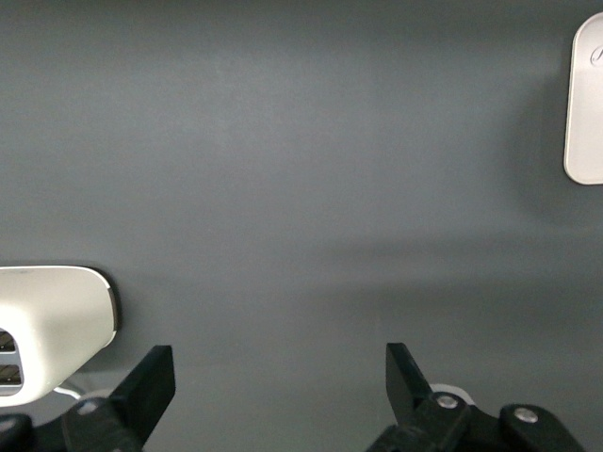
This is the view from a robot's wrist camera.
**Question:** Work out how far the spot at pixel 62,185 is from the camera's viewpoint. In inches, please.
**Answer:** 21.1 in

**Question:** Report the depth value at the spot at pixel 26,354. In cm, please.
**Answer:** 41.1 cm

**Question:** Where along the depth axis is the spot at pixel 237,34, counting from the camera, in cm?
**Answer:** 49.3 cm

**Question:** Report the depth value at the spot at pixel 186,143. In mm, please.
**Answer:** 520 mm

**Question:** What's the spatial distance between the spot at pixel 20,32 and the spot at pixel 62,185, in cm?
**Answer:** 21.0 cm

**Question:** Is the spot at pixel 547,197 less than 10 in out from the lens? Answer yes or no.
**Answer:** no

